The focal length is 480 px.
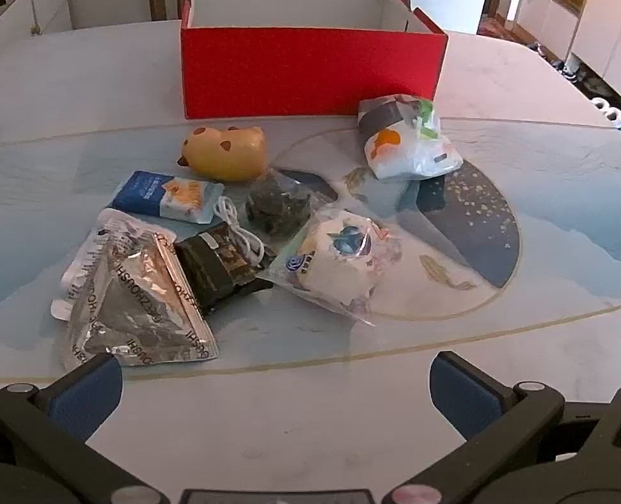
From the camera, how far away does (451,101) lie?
574 millimetres

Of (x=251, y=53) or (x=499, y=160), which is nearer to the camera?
(x=251, y=53)

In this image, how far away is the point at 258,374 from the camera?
1.005 ft

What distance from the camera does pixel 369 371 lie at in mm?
315

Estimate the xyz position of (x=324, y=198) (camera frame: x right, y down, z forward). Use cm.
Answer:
(1.3, -4.8, 42.5)

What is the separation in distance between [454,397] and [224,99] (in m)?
0.426

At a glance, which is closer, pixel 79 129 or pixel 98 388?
pixel 98 388

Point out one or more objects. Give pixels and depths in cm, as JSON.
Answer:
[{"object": "dark snack bar", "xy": [217, 267], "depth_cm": 32.5}, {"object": "silver triangular packet", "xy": [137, 310], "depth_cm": 28.8}, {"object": "yellow toy", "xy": [226, 150], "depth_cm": 39.0}, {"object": "wrapped bun", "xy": [336, 259], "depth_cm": 31.8}, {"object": "white plastic bag", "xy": [405, 139], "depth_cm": 43.0}, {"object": "open red box", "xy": [310, 76], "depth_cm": 47.1}]

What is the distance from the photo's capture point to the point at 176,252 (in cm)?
34.0

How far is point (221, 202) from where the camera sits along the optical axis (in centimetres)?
38.7

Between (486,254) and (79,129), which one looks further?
(79,129)

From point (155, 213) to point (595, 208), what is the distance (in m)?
0.456

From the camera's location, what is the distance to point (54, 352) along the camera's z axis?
0.295 metres

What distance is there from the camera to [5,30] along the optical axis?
2.298 feet

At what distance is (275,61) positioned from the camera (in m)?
0.450

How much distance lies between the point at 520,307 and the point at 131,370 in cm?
30.1

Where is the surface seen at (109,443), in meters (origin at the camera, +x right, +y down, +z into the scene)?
(-0.122, 0.120, 0.260)

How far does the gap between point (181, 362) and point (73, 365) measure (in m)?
0.075
